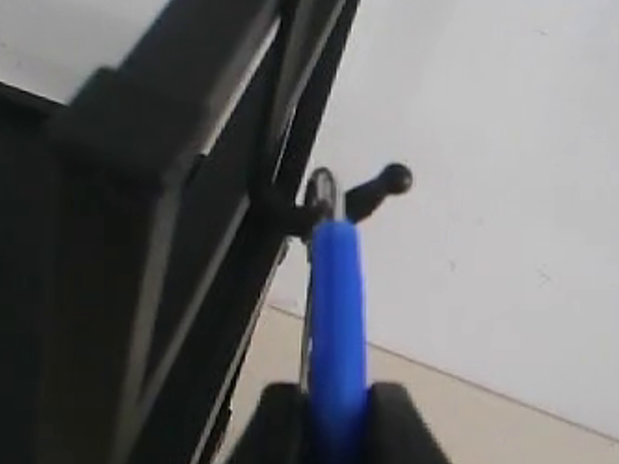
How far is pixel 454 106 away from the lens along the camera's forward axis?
0.445 m

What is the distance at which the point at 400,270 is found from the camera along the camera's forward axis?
1.746ft

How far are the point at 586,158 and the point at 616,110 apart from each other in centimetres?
3.1

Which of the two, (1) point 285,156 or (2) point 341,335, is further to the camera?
(1) point 285,156

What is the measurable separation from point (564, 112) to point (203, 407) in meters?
0.226

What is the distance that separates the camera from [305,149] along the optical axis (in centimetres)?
36.3

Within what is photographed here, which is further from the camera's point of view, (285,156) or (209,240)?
(285,156)

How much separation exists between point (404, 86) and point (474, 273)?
128mm

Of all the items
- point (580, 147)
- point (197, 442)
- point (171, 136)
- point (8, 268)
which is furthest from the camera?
point (580, 147)

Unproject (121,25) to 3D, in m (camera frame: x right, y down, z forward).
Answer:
(-0.096, -0.106, 0.470)

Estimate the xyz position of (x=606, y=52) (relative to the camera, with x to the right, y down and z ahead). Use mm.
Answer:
(132, -80, 401)

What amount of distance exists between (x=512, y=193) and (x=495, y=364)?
0.451 feet

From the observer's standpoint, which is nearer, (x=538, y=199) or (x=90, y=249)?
(x=90, y=249)

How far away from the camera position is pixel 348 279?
0.116 meters

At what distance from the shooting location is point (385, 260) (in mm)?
531

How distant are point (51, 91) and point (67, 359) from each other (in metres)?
0.440

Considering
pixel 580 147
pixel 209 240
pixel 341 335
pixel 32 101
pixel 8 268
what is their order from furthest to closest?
pixel 580 147 > pixel 32 101 > pixel 8 268 > pixel 209 240 > pixel 341 335

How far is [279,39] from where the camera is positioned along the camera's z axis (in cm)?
12.0

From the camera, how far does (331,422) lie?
104mm

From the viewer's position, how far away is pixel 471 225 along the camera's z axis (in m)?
0.493

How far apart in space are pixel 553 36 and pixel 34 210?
23.4 centimetres

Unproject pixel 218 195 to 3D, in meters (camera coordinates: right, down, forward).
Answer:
(-0.016, -0.006, 0.164)

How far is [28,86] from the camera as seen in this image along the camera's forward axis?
51.7 cm
